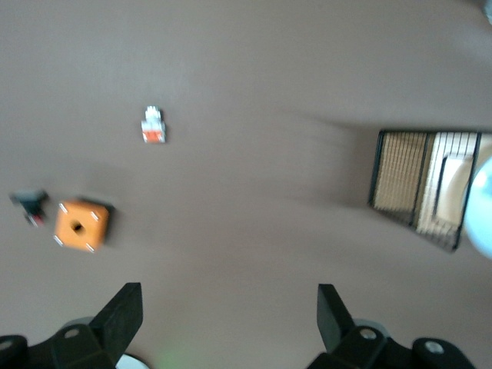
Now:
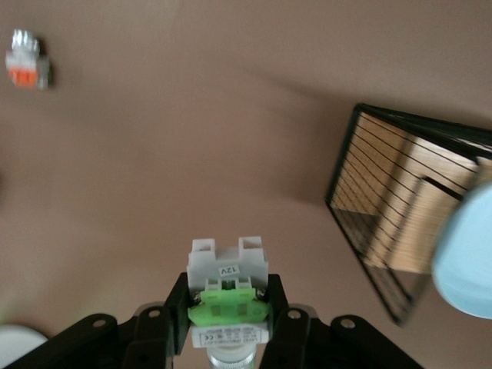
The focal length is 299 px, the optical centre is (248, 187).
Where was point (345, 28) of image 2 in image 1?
[365, 82]
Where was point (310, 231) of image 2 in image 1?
[359, 231]
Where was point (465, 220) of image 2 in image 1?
[478, 190]
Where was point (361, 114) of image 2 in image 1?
[386, 134]
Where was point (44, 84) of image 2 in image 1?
[163, 139]
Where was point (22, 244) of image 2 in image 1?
[130, 270]
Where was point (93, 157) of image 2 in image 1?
[192, 190]
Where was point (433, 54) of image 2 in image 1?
[426, 92]
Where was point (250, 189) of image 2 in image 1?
[310, 202]
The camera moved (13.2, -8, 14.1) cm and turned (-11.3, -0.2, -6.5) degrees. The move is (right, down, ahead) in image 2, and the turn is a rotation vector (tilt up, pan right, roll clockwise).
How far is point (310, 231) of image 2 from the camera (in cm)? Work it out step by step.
In image 1: (359, 231)
Lens distortion: small
Without the rotation = (359, 231) rotated by (11.3, 0.2, 6.5) degrees = (356, 184)
Parallax in y = 184 − 231 = -47 px
Pixels from centre = 184 − 187 = -3 px
Depth = (focal length × move down − pixels from centre × move ahead) / parallax = (299 × (-8) − (-3) × 14.1) / (-47) = (-2392 − (-42.3)) / (-47) = -2349.7 / (-47) = 50.0 cm
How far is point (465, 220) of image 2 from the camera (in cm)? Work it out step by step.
In image 1: (478, 190)
Lens distortion: small
Without the rotation = (478, 190) rotated by (11.3, 0.2, 6.5) degrees = (483, 157)
Parallax in y = 157 − 220 = -63 px
Pixels from centre = 157 − 187 = -30 px
Depth = (focal length × move down − pixels from centre × move ahead) / parallax = (299 × (-8) − (-30) × 14.1) / (-63) = (-2392 − (-423)) / (-63) = -1969 / (-63) = 31.3 cm
